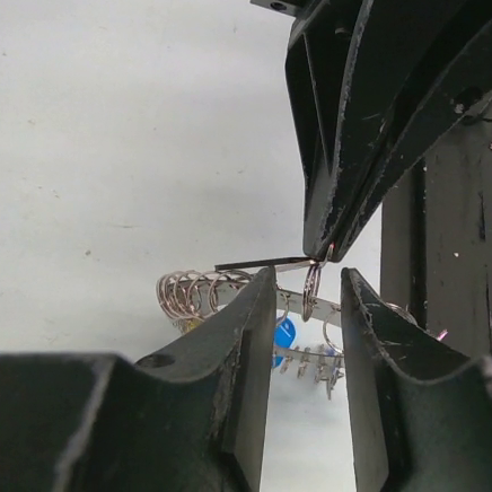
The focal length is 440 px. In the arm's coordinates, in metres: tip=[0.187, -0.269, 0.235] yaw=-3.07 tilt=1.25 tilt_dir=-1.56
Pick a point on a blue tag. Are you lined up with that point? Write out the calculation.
Blue tag: at (283, 339)
Spot straight below the gripper: (266, 346)
Gap right in the picture ≈ 0.014 m
Gap up in the picture ≈ 0.005 m
Picture right, in the arm's axes = (cos(yaw), sin(yaw)) = (cos(-3.07), sin(-3.07)) = (-0.997, -0.072)
Picture up, in the arm's axes = (-sin(yaw), cos(yaw)) = (0.072, -0.997)
Move = gap right × picture right + gap up × picture up = 0.014 × (-0.997, -0.072) + 0.005 × (0.072, -0.997) = (-0.014, -0.006) m
Goal = tip + move = (0.187, -0.269) + (-0.014, -0.006) = (0.173, -0.275) m
Distance to move = √((-0.014)² + (-0.006)²) = 0.015 m
Lined up (within 0.02 m)? 0.015 < 0.02, so yes
